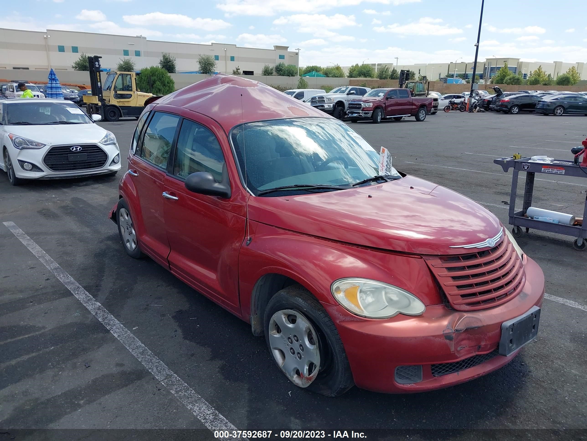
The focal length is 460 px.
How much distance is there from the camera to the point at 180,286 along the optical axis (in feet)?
15.3

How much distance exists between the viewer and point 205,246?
368 cm

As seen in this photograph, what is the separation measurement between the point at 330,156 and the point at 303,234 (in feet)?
3.40

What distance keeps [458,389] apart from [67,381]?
2.64 meters

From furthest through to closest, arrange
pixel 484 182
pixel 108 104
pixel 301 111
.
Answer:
pixel 108 104 → pixel 484 182 → pixel 301 111

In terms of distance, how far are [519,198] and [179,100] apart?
22.4ft

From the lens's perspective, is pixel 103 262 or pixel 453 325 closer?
pixel 453 325

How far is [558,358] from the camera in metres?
3.37

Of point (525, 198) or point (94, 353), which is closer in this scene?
point (94, 353)

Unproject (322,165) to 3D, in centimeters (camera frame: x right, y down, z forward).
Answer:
(23, -44, 362)

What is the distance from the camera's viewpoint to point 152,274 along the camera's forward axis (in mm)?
4984

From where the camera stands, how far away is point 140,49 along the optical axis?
78.9m

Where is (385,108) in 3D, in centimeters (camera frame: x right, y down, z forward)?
(532, -647, 2639)

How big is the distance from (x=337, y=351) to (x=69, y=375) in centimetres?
193

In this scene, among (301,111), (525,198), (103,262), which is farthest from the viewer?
(525,198)

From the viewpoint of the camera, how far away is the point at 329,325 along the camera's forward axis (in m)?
2.63

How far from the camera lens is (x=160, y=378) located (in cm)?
317

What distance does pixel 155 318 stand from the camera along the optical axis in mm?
4031

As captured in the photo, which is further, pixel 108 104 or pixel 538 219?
pixel 108 104

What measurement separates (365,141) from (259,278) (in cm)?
194

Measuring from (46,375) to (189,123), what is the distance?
2.24 m

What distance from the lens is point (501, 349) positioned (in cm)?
265

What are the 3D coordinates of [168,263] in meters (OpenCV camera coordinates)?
(-1.17, 0.40, 4.27)
